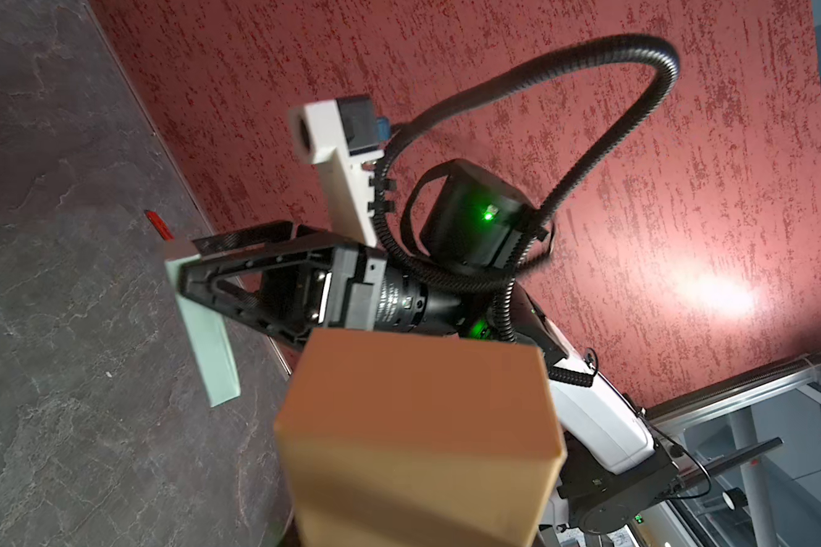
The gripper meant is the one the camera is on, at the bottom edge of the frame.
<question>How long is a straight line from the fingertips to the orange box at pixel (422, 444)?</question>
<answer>Distance is 0.040 m.</answer>
